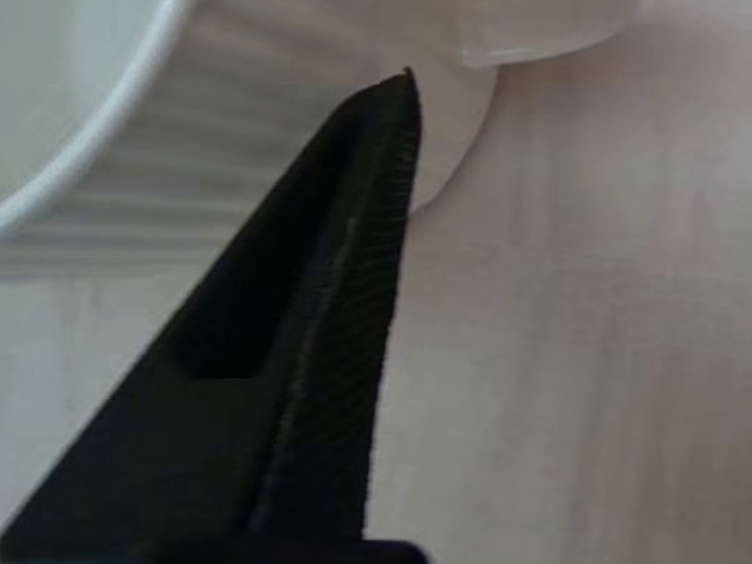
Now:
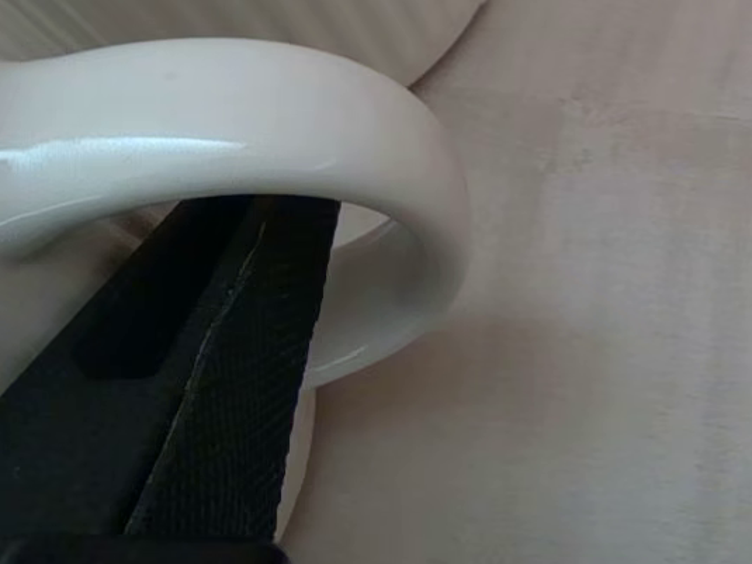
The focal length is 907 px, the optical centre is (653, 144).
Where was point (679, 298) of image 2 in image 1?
out of view
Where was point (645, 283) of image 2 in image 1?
out of view
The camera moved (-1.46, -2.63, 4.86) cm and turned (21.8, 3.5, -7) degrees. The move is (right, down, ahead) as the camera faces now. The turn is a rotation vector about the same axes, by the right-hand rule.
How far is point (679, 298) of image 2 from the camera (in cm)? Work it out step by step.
Match in image 1: out of view, so can't triangulate
Estimated depth ≈ 14.7 cm
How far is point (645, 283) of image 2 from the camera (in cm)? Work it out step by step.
Match in image 1: out of view, so can't triangulate
Estimated depth ≈ 14.9 cm
